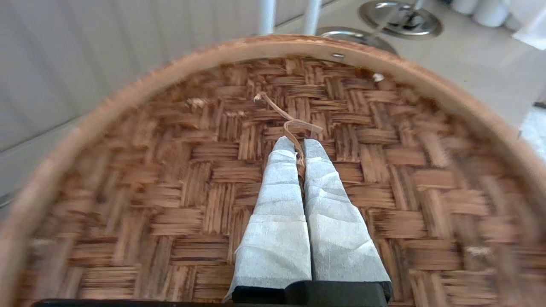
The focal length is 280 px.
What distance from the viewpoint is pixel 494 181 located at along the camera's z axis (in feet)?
0.501

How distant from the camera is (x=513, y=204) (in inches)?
5.70

